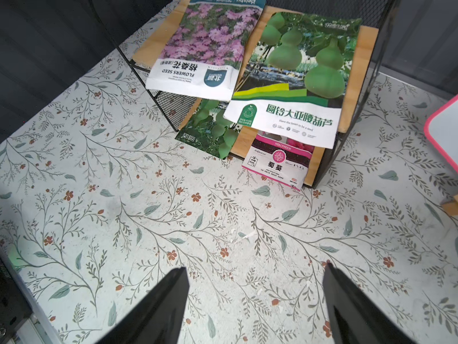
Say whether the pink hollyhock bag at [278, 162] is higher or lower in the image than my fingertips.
Higher
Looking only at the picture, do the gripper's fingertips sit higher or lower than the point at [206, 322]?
Higher
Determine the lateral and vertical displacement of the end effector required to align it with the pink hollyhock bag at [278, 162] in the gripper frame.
Right 3.5 centimeters / down 6.0 centimeters
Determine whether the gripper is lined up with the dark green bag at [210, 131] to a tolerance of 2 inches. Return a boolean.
False
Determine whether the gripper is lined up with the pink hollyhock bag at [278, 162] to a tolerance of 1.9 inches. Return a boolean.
False
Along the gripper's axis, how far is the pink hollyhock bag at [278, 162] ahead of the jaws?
25.8 centimeters
